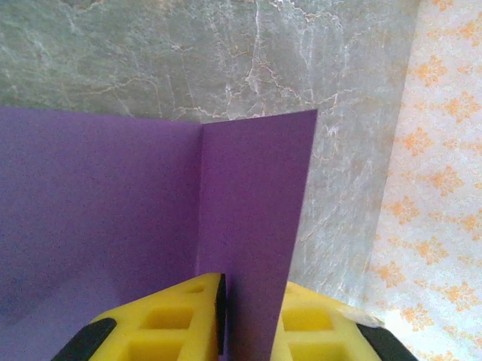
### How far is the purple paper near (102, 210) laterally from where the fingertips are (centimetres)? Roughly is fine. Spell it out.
left by five centimetres

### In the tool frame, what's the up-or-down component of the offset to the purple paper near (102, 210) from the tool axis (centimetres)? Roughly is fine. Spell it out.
up by two centimetres

